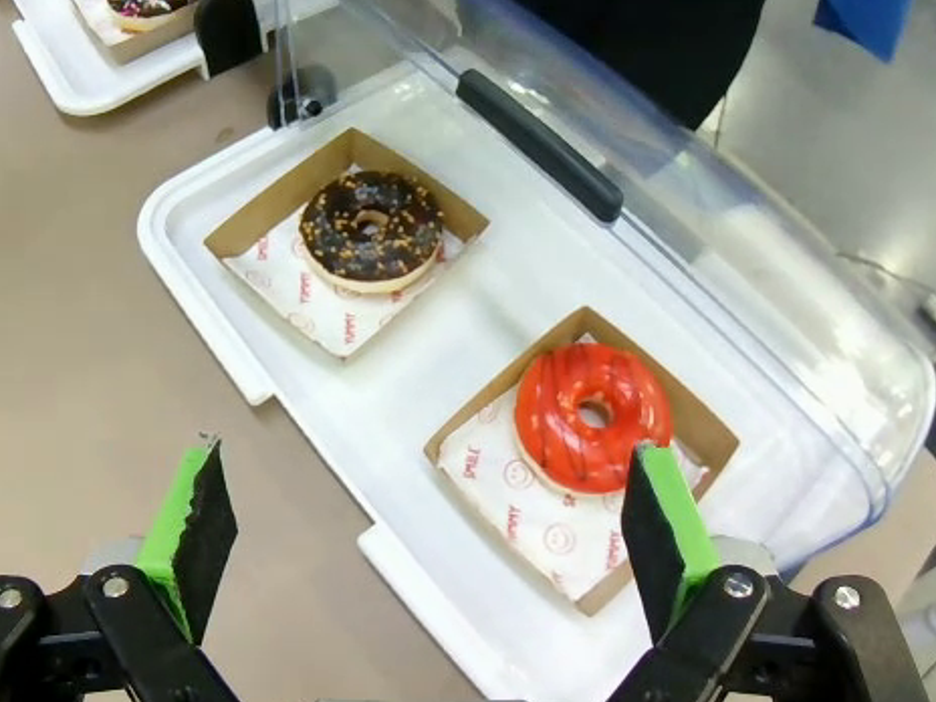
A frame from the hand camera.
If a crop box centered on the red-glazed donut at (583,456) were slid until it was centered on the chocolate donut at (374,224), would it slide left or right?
left

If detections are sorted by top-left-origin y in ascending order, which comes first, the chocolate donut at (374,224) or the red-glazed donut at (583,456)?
the chocolate donut

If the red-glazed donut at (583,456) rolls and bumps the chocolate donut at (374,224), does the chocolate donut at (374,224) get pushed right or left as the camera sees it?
left

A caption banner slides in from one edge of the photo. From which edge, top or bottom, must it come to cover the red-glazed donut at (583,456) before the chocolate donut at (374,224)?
bottom

